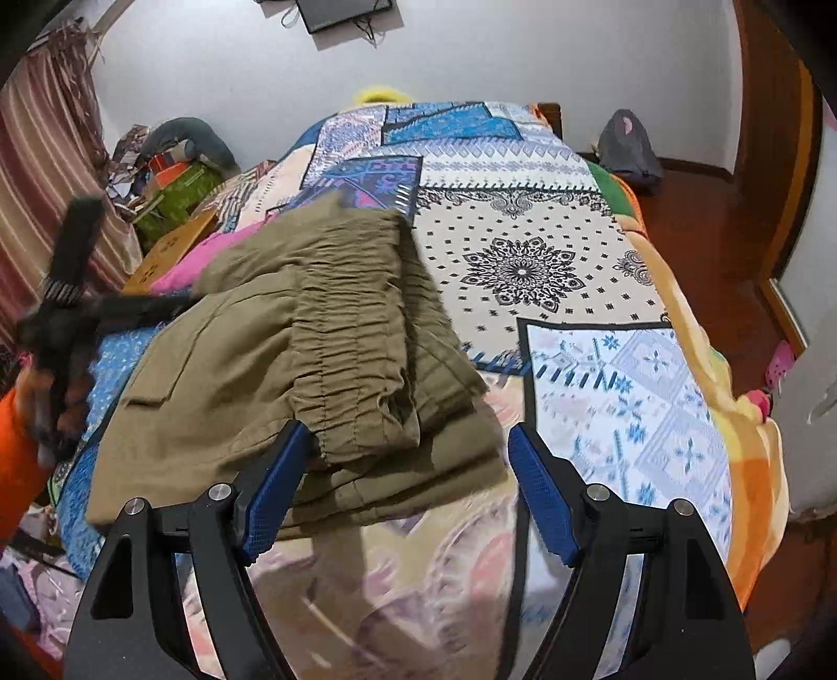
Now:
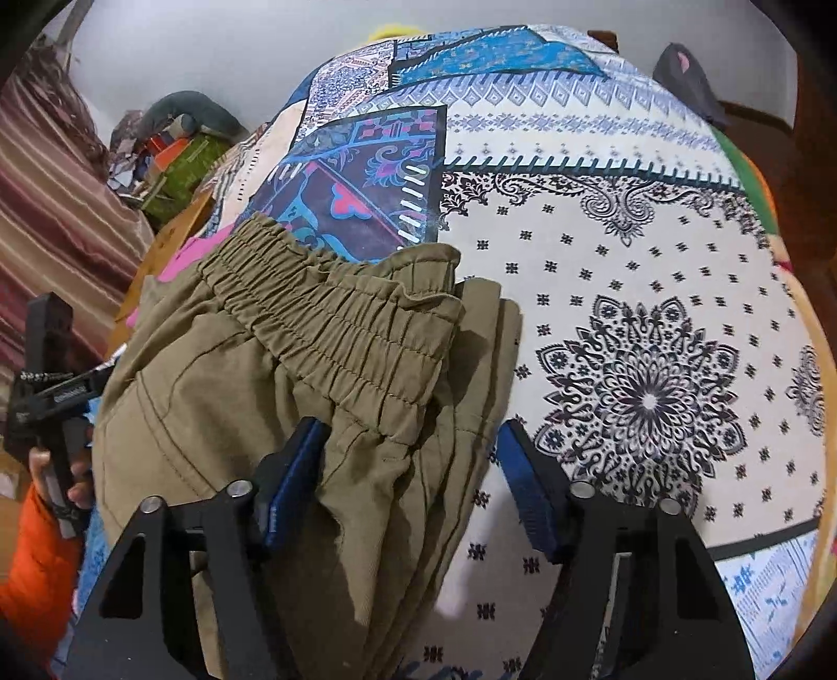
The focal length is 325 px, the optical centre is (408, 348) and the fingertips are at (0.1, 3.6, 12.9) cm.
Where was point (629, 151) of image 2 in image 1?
[523, 178]
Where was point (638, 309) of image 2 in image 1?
[516, 242]
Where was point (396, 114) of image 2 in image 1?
[393, 158]
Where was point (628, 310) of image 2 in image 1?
[510, 242]
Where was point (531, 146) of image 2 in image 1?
[468, 178]
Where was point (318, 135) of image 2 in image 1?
[344, 165]
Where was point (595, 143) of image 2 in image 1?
[504, 176]
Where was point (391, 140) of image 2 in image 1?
[391, 172]
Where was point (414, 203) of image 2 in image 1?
[403, 202]
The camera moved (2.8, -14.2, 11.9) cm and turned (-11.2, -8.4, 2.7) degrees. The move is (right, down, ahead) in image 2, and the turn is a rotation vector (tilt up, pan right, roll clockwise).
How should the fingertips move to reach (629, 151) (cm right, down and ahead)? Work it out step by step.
Match in image 1: (523, 178)
Lens distortion: large, but it mostly cancels out here
Without the rotation = (523, 178) rotated by (11.2, 8.4, -2.7) degrees = (590, 62)
Disparity in y = 62 - 151 = -89 px
Pixels from centre = 62 - 348 = -286 px
Depth = (focal length * move down - pixels from centre * move ahead) / disparity = (325 * (-14.2) - (-286) * 11.9) / (-89) = (-4615 - (-3403.4)) / (-89) = -1211.6 / (-89) = 13.6 cm
Right of the camera: about 13.5 cm
Down from the camera: about -12.1 cm
From the fingertips = (right, down, depth) - fingertips = (13.5, -12.1, 13.6) - (0.1, 3.6, 12.9) = (13.4, -15.7, 0.7) cm
Between the fingers? no
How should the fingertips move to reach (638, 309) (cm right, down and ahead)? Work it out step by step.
Match in image 1: (516, 242)
Lens distortion: too large to triangulate
Estimated depth: about 12.4 cm
Right of the camera: about 10.8 cm
Down from the camera: about -1.9 cm
From the fingertips = (right, down, depth) - fingertips = (10.8, -1.9, 12.4) - (0.1, 3.6, 12.9) = (10.7, -5.5, -0.5) cm
Between the fingers? no
